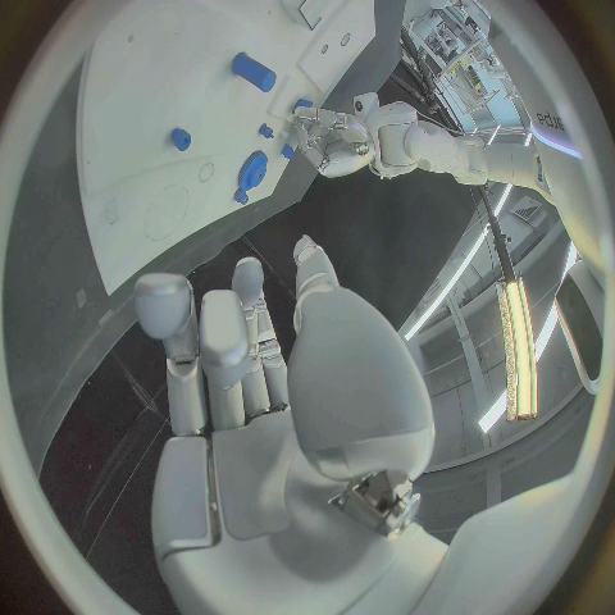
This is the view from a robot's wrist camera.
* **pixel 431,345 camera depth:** 2.157 meters
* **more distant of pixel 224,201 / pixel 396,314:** pixel 396,314
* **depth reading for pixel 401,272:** 1.064 meters
